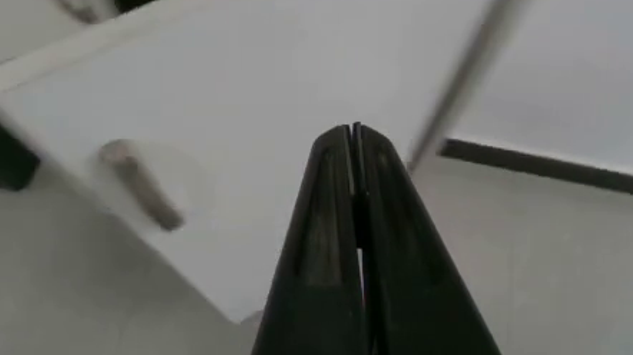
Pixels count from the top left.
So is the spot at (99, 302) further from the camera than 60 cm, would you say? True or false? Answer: true
